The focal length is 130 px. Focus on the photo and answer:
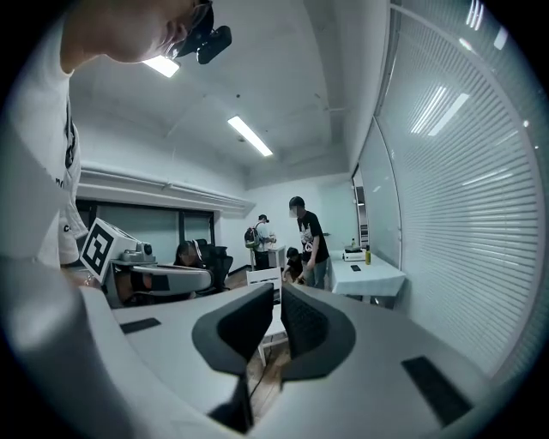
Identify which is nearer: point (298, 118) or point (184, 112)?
point (184, 112)

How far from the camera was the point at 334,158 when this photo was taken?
282.9 centimetres

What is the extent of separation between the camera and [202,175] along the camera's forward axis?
101.08 inches

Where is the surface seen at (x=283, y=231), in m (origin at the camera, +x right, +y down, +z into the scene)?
(0.243, 0.314, 3.296)

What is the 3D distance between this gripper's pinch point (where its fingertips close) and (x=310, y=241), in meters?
1.538

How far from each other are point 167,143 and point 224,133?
3.766 feet

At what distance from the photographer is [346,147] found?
8.041ft

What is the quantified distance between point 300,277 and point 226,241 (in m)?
2.150

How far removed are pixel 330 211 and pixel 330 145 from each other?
1.701m

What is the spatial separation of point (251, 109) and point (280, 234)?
110.42 inches

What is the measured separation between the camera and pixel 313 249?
1447 mm

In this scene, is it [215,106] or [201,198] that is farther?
[201,198]

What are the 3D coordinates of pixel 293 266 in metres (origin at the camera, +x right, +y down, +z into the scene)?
(0.362, 0.853, 2.281)

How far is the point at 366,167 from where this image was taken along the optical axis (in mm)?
1555

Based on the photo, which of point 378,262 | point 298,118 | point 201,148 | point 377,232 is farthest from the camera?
point 201,148

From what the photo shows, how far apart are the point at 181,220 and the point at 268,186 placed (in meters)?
2.355

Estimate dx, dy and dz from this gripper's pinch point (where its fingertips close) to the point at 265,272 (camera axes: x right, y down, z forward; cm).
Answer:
(-7.9, 47.8, 114.6)

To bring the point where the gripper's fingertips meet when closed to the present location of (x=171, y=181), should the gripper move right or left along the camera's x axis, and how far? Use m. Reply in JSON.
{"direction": "left", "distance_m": 1.517}

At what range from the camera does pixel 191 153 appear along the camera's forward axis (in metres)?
2.304

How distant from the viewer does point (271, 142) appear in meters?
2.870

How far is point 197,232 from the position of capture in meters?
2.791

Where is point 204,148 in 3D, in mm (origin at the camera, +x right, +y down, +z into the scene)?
(-1607, -1647, 2577)

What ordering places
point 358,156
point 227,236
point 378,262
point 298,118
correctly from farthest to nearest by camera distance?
point 227,236
point 298,118
point 358,156
point 378,262

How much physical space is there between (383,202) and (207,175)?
3235mm

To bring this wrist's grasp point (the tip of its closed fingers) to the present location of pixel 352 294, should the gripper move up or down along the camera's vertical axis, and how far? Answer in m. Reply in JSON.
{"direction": "down", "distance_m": 0.536}

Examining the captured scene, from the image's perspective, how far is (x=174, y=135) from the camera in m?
1.910

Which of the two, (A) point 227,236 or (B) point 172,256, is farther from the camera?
(A) point 227,236
